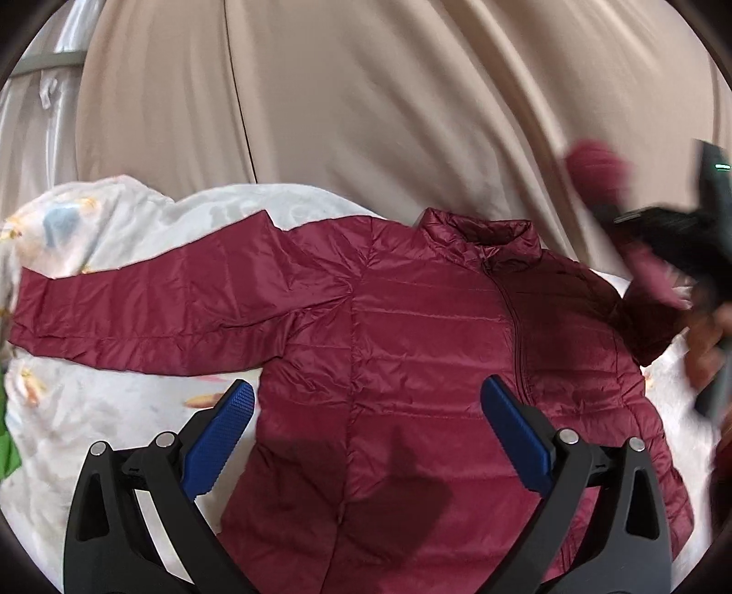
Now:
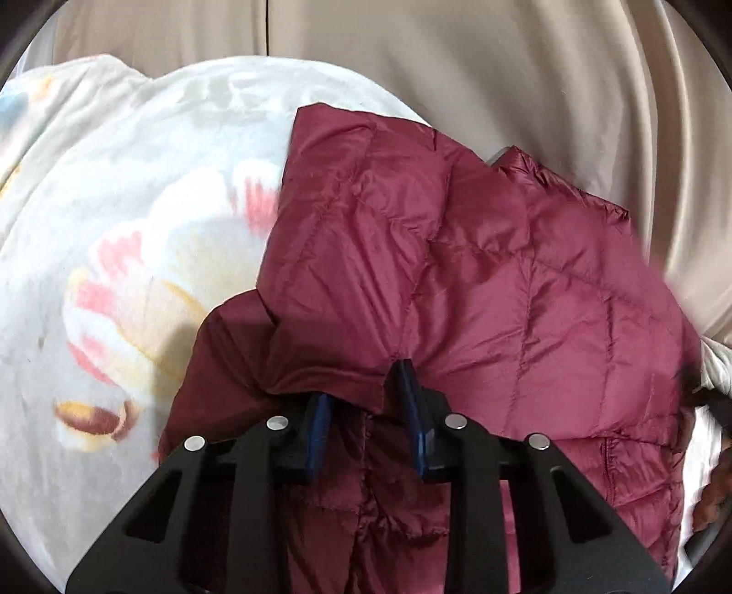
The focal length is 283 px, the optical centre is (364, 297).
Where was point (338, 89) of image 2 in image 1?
[307, 204]
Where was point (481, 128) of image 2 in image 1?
[403, 202]
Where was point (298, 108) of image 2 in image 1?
[289, 226]
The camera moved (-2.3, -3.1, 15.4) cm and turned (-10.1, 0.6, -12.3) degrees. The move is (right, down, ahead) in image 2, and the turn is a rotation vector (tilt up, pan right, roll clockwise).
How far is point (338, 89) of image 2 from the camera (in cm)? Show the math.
Match in image 1: (307, 204)
Lens distortion: too large to triangulate
Estimated depth ≈ 19.4 cm
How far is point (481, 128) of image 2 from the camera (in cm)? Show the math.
Match in image 1: (403, 202)
Lens distortion: too large to triangulate
Estimated depth ≈ 22.0 cm
